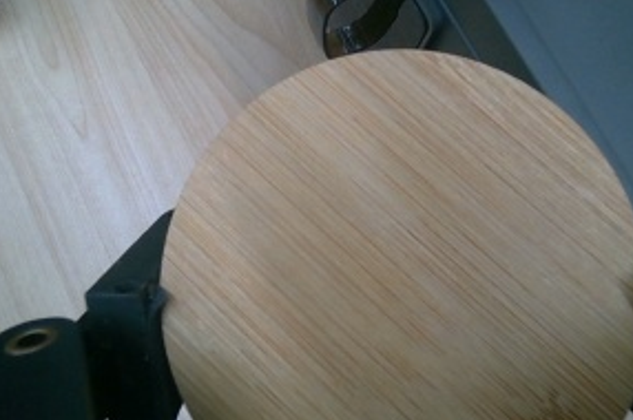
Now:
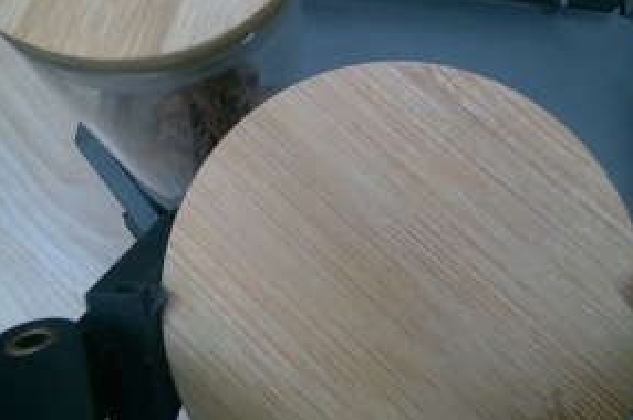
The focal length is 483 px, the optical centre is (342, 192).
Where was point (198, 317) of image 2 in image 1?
moved
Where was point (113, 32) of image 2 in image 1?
out of view
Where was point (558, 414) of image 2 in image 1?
moved
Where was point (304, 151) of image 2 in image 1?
moved
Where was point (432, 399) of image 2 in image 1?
moved
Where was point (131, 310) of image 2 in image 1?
on the gripper
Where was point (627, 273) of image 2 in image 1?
moved
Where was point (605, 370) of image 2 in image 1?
moved
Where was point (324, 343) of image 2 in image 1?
moved
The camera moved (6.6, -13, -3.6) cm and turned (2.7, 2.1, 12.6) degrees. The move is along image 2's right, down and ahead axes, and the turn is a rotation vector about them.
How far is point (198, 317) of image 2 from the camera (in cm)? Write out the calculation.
In image 1: it moved, so can't triangulate
Depth by eye ≈ 7.0 cm
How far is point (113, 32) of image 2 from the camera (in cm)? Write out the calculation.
In image 1: out of view, so can't triangulate
Depth by eye ≈ 8.2 cm
